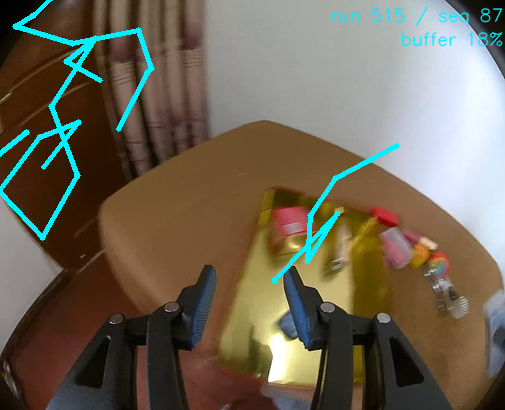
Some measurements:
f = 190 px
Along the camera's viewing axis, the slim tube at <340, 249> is 226 mm out.
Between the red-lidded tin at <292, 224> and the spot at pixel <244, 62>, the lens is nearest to the red-lidded tin at <292, 224>.
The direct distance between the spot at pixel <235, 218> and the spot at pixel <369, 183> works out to 338 mm.
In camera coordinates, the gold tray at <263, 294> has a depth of 211 mm.
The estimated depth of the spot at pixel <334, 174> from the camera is 403 mm.
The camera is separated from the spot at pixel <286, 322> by 179 mm.
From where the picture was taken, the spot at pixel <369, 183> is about 396 mm away.
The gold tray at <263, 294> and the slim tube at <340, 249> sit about 113 mm from each other.
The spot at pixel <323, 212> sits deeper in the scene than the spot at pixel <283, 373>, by 128 mm.
